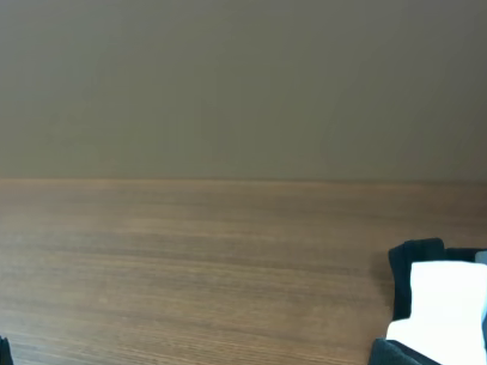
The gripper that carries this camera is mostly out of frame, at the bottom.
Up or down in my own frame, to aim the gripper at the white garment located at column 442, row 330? down
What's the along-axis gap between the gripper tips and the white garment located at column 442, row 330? 15.2 cm
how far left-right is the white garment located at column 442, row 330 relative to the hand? right by 18.5 cm
